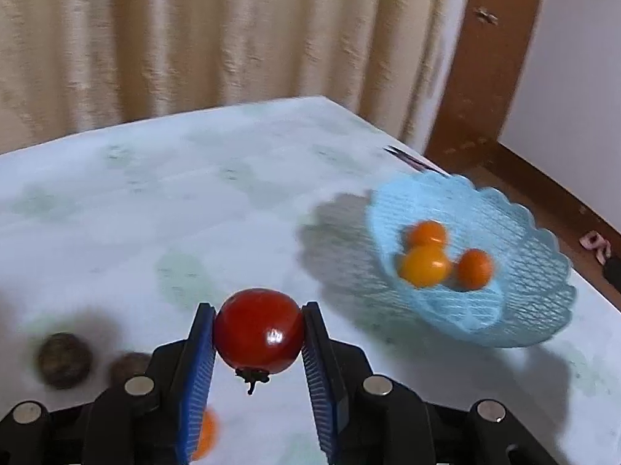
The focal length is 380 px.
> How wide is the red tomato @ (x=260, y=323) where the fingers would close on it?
0.028 metres.
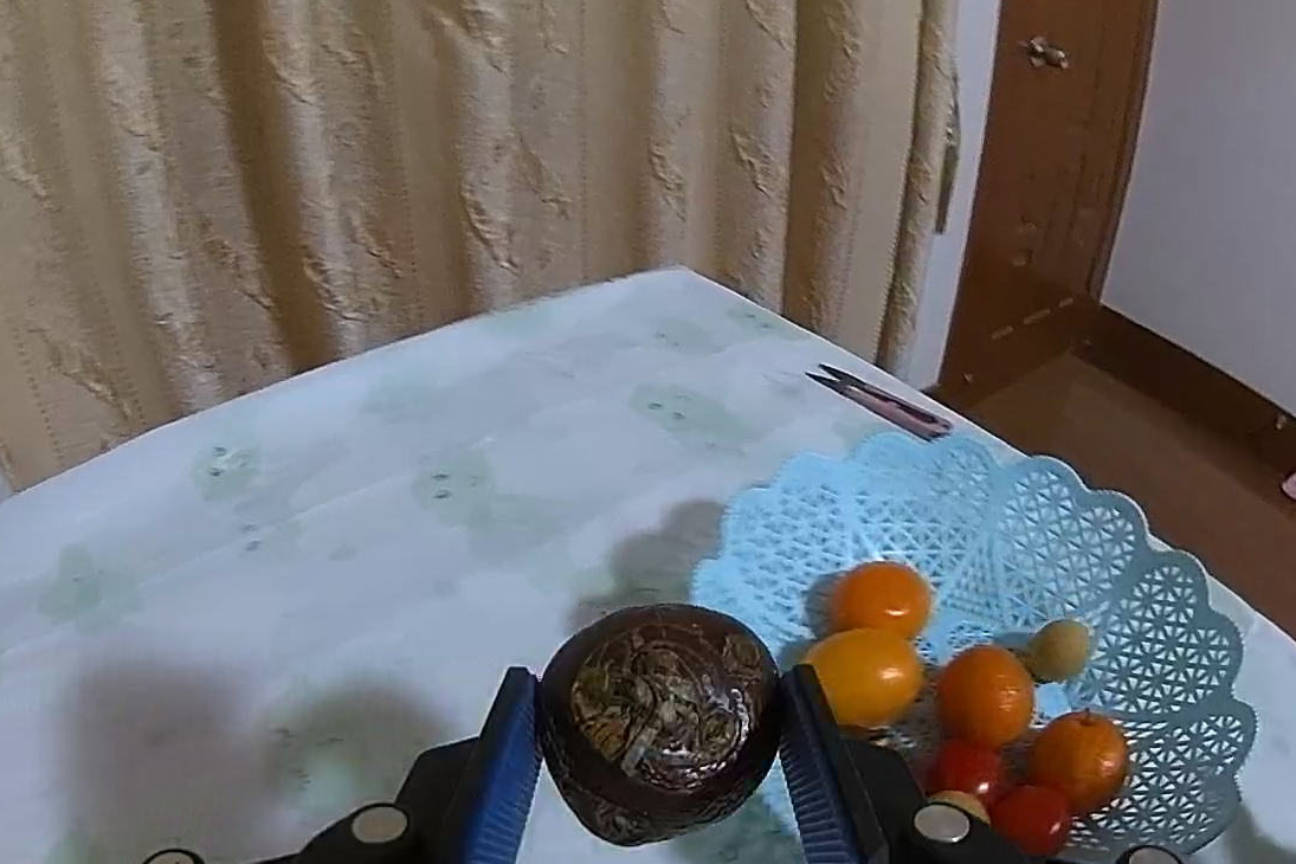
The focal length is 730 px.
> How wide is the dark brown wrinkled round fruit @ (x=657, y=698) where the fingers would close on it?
0.037 metres.
